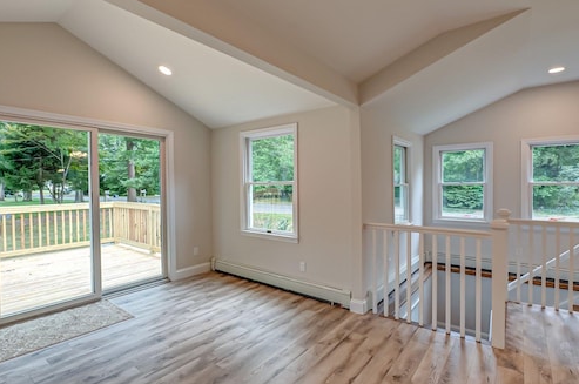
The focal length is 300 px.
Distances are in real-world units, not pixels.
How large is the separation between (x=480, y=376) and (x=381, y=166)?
90.3 inches

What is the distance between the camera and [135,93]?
3.95 metres

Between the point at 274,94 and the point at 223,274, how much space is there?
9.14ft

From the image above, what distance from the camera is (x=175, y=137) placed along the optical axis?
172 inches

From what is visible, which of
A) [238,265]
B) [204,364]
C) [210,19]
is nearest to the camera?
[210,19]

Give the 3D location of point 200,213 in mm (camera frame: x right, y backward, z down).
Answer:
(-1376, -4752, 326)

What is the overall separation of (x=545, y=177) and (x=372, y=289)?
3.32 meters

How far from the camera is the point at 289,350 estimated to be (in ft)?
8.25

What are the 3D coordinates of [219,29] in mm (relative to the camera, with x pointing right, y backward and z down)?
(-436, -1910, -1009)

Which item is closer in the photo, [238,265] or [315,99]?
[315,99]

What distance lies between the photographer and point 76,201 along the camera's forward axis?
358 cm

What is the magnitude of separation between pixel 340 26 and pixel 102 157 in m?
3.16

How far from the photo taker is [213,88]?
12.1 ft

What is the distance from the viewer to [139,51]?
3346 millimetres

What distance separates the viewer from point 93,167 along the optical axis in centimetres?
366

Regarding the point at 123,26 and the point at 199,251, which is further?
the point at 199,251

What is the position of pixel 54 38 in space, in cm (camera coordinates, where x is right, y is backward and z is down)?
(-249, -330, -163)

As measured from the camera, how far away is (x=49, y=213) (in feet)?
11.2

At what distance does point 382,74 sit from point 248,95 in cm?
155

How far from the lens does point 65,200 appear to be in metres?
3.51

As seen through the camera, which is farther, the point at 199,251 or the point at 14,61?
the point at 199,251

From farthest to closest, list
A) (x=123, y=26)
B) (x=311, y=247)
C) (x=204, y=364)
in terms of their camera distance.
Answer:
(x=311, y=247), (x=123, y=26), (x=204, y=364)

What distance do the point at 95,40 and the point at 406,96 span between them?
3.50 meters
